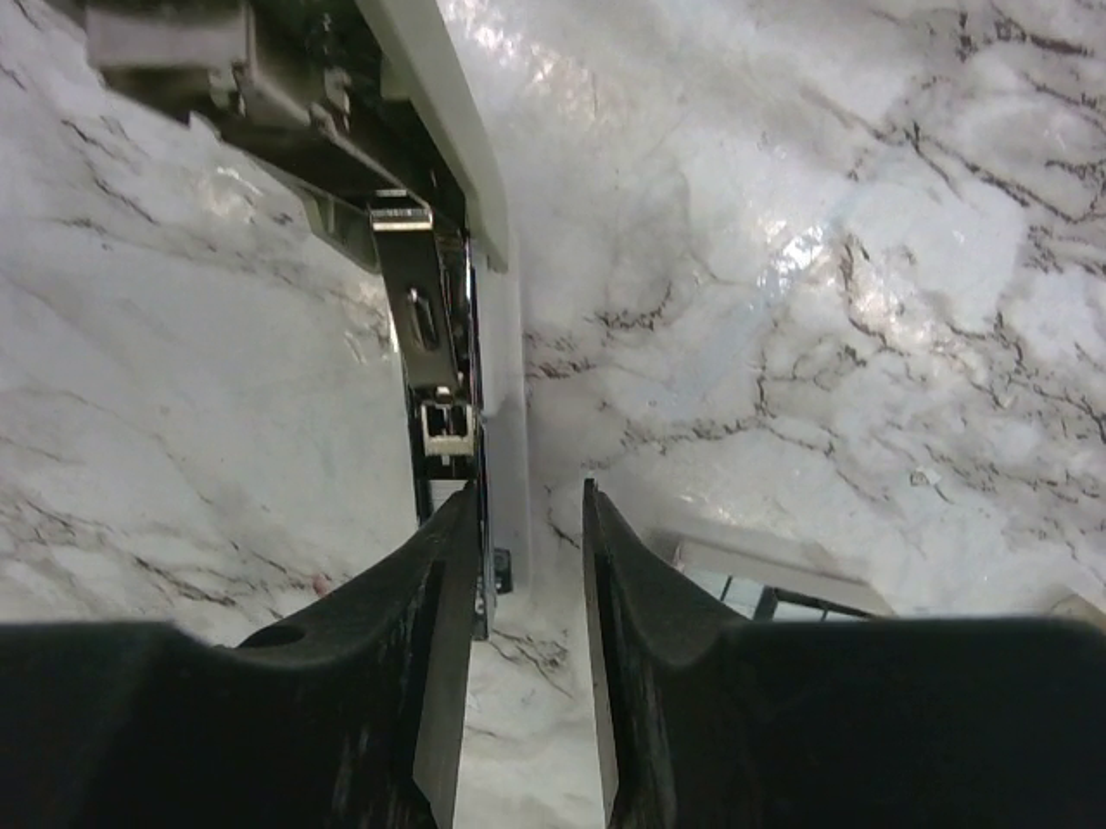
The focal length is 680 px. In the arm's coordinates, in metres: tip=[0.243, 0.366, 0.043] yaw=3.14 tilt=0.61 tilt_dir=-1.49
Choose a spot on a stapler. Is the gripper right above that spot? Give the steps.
Stapler: at (432, 294)
Where the gripper would land: (540, 467)
Error right in the picture ≈ -0.015 m
Error up in the picture ≈ 0.047 m
Picture right, in the arm's axes = (cos(yaw), sin(yaw)) = (cos(3.14), sin(3.14)) = (-1.000, 0.002)
Picture up, in the arm's axes = (-sin(yaw), cos(yaw)) = (-0.002, -1.000)
Move = error right × picture right + error up × picture up = -0.015 × (-1.000, 0.002) + 0.047 × (-0.002, -1.000) = (0.015, -0.047) m
Goal = tip + move = (0.243, 0.366) + (0.015, -0.047) = (0.258, 0.319) m
Distance to move = √(0.015² + (-0.047)²) = 0.049 m
Lined up (within 0.02 m)? 0.049 ≥ 0.02, so no
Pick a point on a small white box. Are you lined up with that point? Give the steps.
Small white box: at (761, 594)
Where the gripper would land: (540, 467)
Error right in the picture ≈ 0.056 m
Error up in the picture ≈ -0.032 m
Picture right, in the arm's axes = (cos(yaw), sin(yaw)) = (cos(3.14), sin(3.14)) = (-1.000, 0.002)
Picture up, in the arm's axes = (-sin(yaw), cos(yaw)) = (-0.002, -1.000)
Move = error right × picture right + error up × picture up = 0.056 × (-1.000, 0.002) + (-0.032) × (-0.002, -1.000) = (-0.056, 0.032) m
Goal = tip + move = (0.243, 0.366) + (-0.056, 0.032) = (0.187, 0.398) m
Distance to move = √((-0.056)² + 0.032²) = 0.064 m
Lined up (within 0.02 m)? 0.064 ≥ 0.02, so no
